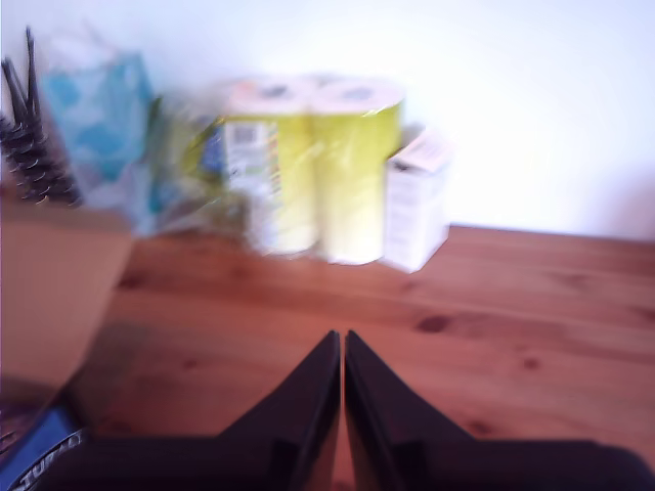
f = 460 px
Input: Work out how much farther the spot at pixel [585, 257] lies from the camera than the spot at pixel [614, 17] does. Report lengths in cm. Leave out the unit.
Output: 12.3
Input: Of the two, the spot at pixel [572, 377] and the spot at pixel [424, 98], which is closest to the camera?
Output: spot at pixel [572, 377]
Input: If you measured straight from the spot at pixel [424, 98] to the spot at pixel [99, 168] with a ruler, what would you get (cm)? Leave out the unit.
Output: 47.0
Input: Report the point-to-point distance between the spot at pixel [585, 257] and the spot at pixel [129, 61]. Report lengths in cm. Leave out the unit.
Output: 68.8
Input: For the spot at pixel [99, 168] and the spot at pixel [624, 33], whose distance to the camera is larger?
Output: spot at pixel [99, 168]
Input: If I'm looking through this camera, how far away is the spot at pixel [129, 61] (cm)? Leave out the unit.
Output: 64.4
